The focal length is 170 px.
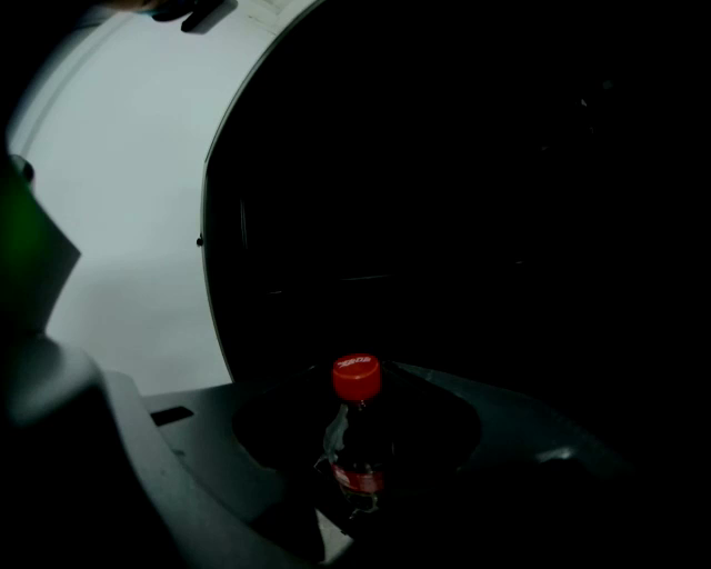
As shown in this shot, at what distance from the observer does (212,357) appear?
386 mm

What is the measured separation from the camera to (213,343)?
38.7cm

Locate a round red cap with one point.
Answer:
[357,378]
